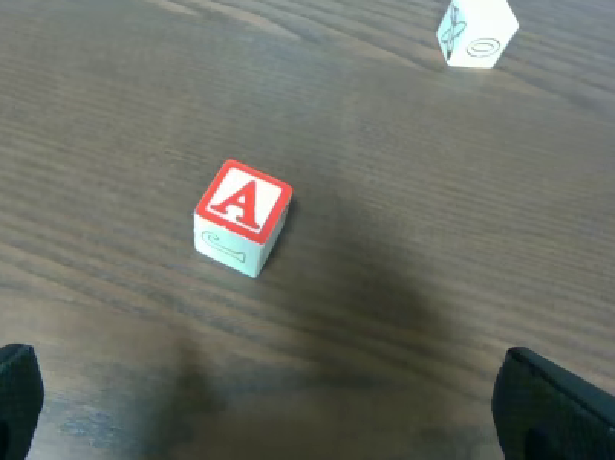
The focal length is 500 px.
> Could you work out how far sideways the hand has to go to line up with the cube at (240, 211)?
0.8 cm to the left
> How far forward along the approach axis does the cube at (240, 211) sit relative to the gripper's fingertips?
9.5 cm
